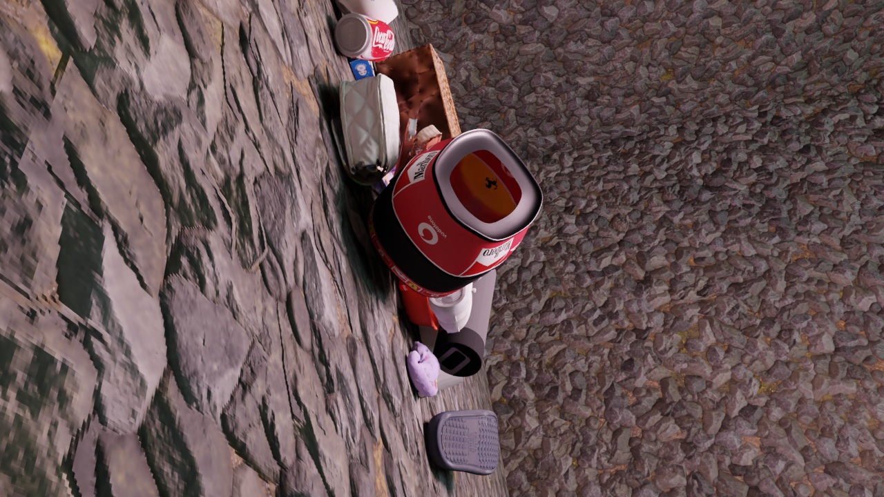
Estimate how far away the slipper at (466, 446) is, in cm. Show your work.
Edge pixels: (425, 441), (499, 441)
Real size across the line of sight ≈ 12.6 cm
Size in the image = 499 - 425 = 74 px
Focal length ≈ 630 px
Distance = focal length × real size / size in the image = 630 × 12.6 / 74 = 107.3 cm
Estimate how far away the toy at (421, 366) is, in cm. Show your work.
Edge pixels: (418, 341), (429, 397)
Real size across the line of sight ≈ 8.8 cm
Size in the image = √((429 - 418)² + (397 - 341)²) = 57 px
Distance = focal length × real size / size in the image = 630 × 8.8 / 57 = 97.3 cm
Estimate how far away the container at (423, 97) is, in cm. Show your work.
Edge pixels: (403, 51), (445, 138)
Real size across the line of sight ≈ 17.1 cm
Size in the image = √((445 - 403)² + (138 - 51)²) = 97 px
Distance = focal length × real size / size in the image = 630 × 17.1 / 97 = 111.1 cm
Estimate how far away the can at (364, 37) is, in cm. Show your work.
Edge pixels: (333, 36), (394, 36)
Real size across the line of sight ≈ 9.4 cm
Size in the image = 394 - 333 = 61 px
Distance = focal length × real size / size in the image = 630 × 9.4 / 61 = 97.1 cm
